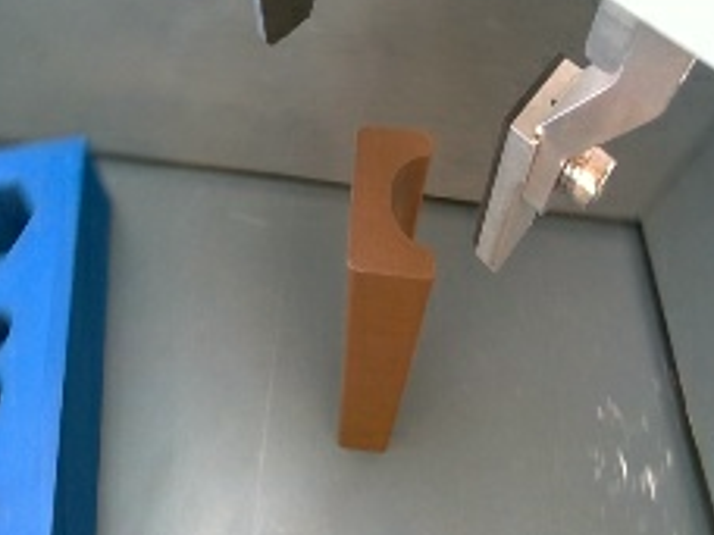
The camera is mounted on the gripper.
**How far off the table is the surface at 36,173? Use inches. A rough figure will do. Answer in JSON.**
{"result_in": 2}

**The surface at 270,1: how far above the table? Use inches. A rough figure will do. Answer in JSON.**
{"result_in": 8}

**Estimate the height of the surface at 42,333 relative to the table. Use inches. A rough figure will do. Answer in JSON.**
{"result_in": 2}

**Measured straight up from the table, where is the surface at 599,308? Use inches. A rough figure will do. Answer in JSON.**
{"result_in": 0}

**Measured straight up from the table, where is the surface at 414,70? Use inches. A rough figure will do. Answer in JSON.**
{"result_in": 2}

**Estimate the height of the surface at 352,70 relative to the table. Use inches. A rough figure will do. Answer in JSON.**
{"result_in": 2}

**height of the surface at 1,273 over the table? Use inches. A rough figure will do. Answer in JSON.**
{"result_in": 2}

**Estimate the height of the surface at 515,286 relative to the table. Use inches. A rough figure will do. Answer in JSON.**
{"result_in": 0}

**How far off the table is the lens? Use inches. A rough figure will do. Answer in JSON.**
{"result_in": 11}

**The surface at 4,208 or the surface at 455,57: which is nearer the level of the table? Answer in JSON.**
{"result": "surface at 4,208"}

